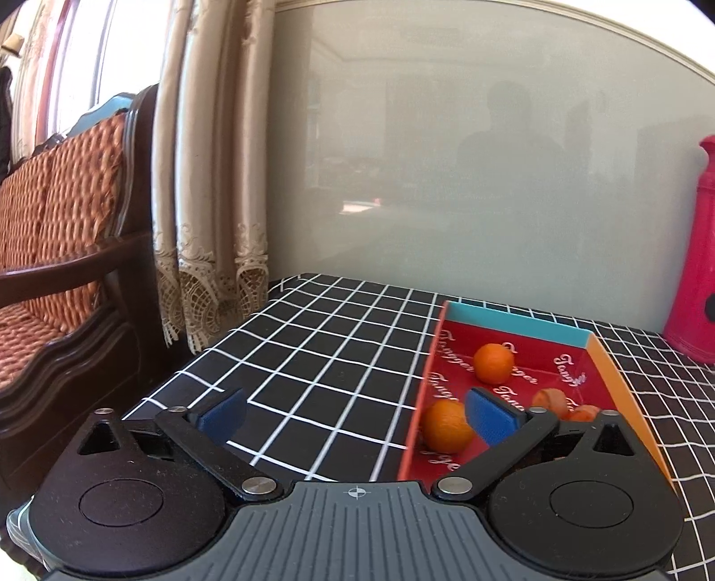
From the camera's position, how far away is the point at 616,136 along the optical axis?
0.372m

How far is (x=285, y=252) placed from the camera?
0.634 metres

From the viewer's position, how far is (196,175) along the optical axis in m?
0.458

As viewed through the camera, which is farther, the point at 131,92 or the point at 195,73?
the point at 131,92

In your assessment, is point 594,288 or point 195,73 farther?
point 594,288

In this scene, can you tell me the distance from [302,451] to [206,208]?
17.18 inches

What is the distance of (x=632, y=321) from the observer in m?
0.462

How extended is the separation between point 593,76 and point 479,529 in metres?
0.640

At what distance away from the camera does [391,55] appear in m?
0.445

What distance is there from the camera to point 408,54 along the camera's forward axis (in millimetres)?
436

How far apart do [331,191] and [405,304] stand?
251mm

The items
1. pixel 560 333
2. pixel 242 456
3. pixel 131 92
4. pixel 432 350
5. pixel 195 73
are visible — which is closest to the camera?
pixel 242 456

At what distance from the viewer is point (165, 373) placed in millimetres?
635

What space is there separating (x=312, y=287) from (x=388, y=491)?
1.499 ft

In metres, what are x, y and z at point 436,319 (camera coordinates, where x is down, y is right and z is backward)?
(0.015, 0.105, -0.434)

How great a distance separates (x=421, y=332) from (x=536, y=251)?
270 mm

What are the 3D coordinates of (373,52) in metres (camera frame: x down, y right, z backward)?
(-0.441, 0.028, -0.450)

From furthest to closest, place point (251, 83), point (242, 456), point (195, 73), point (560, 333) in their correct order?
point (251, 83) > point (195, 73) > point (560, 333) > point (242, 456)

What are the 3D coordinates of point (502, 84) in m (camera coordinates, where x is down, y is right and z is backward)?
(-0.361, 0.233, -0.411)

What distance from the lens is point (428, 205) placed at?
525mm

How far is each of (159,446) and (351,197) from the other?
537mm

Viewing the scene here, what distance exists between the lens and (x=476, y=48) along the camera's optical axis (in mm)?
399

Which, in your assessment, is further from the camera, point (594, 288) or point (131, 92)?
point (131, 92)
